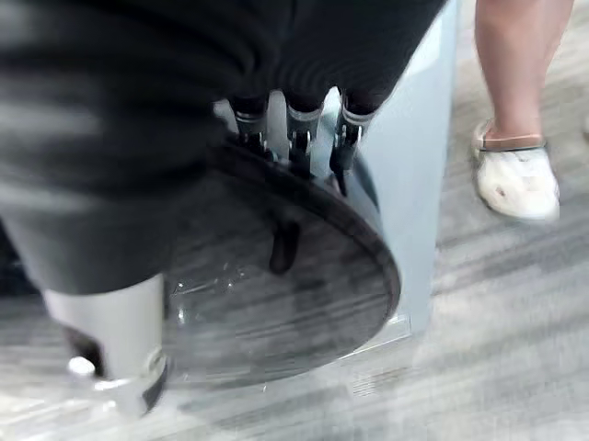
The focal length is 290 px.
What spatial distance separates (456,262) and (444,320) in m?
0.13

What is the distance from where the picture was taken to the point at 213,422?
58.4 cm

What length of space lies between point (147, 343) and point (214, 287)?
10.9 cm

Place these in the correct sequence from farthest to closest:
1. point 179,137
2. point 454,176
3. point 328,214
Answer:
point 454,176 → point 328,214 → point 179,137

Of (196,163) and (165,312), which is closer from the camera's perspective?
(196,163)

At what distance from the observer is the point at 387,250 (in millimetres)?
206

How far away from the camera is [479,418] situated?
0.46 meters

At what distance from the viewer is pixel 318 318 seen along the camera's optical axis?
27.2 centimetres

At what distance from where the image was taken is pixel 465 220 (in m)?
0.64

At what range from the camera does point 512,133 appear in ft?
1.85

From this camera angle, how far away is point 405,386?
1.680 ft

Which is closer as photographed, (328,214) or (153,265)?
(153,265)

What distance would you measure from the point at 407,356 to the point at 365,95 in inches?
21.89

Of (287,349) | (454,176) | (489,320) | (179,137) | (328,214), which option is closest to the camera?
(179,137)

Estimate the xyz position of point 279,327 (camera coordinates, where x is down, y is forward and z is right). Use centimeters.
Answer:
(8.9, 27.5, -0.1)

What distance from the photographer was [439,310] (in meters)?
0.56

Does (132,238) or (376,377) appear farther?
(376,377)

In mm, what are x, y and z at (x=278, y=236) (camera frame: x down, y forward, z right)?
(1, 170, -1)

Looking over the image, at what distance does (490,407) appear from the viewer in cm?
45.7

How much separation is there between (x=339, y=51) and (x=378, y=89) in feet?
0.08

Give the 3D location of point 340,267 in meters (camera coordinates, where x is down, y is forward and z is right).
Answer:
(0.025, 0.218, 0.045)

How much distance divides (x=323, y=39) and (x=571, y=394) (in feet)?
2.09

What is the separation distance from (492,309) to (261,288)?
0.52 m
